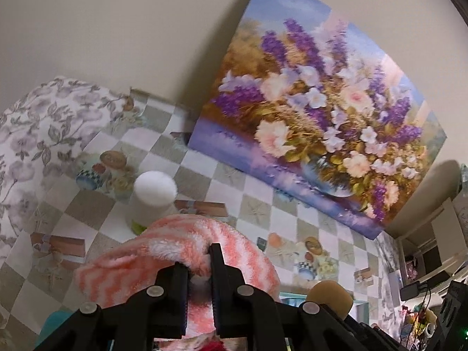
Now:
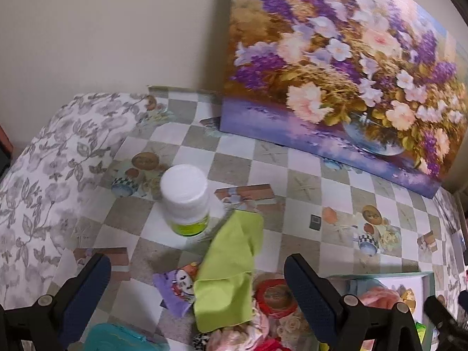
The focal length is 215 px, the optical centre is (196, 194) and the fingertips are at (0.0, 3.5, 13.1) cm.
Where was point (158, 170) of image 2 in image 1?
[124, 171]
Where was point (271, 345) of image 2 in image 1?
[216, 348]
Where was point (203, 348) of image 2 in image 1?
[156, 344]
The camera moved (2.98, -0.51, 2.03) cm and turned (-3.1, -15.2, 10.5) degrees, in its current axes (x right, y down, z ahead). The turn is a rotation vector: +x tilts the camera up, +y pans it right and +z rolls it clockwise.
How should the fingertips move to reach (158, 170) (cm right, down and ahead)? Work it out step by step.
In image 1: (124, 171)
Lens distortion: too large to triangulate
Estimated depth ≈ 36.3 cm
Right of the camera = (x - centre x) × depth / focal length = (158 - 196) × 36.3 / 215 = -6.4 cm
Down from the camera = (y - centre y) × depth / focal length = (170 - 194) × 36.3 / 215 = -4.1 cm
From the fingertips = (right, down, depth) - fingertips = (-6.4, -4.1, 36.3) - (0.0, 3.5, 13.1) = (-6.4, -7.6, 23.2) cm
If I closed now, would that point be between the fingertips? no
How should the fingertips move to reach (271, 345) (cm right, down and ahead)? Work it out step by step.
In image 1: (216, 348)
Lens distortion: too large to triangulate
Estimated depth ≈ 19.1 cm
Right of the camera ≈ 8.7 cm
Down from the camera ≈ 17.4 cm
From the fingertips = (right, down, depth) - fingertips = (8.7, 17.4, 19.1) - (0.0, 3.5, 13.1) = (8.7, 13.9, 6.0) cm
If I closed now, would that point be between the fingertips? no
